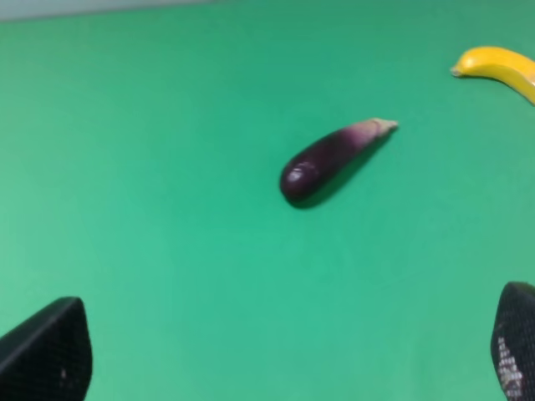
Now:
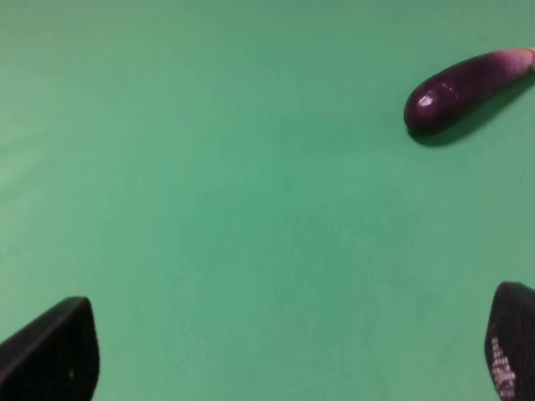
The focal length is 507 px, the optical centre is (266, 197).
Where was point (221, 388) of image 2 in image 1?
out of view
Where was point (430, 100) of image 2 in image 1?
[296, 176]
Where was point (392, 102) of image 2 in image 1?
[270, 172]
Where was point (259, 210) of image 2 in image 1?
[165, 281]
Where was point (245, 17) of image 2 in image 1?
[140, 98]
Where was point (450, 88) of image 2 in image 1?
[311, 166]
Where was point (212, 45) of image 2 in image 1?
[112, 128]
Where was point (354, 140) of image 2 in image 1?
[241, 209]
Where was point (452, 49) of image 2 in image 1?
[316, 120]
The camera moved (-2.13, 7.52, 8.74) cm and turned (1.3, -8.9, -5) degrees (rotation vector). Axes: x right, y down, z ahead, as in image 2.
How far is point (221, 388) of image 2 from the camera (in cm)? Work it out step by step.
In image 1: out of view, so can't triangulate
Estimated depth ≈ 33.6 cm
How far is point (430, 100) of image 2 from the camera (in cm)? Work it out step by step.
In image 1: (296, 176)
Lens distortion: small
Corrected for the turn = (296, 176) rotated by (-1.3, 8.9, 5) degrees = (378, 193)
Parallax in y = 193 - 100 = 93 px
Pixels from centre = 193 - 197 = -4 px
Depth = (focal length * move down - pixels from centre * move ahead) / parallax = (507 * 7.52 - (-4) * 8.74) / 93 = (3812.64 - (-34.96)) / 93 = 3847.6 / 93 = 41.4 cm
